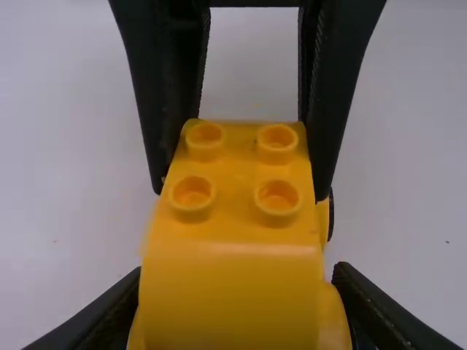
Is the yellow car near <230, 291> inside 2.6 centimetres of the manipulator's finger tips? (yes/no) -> no
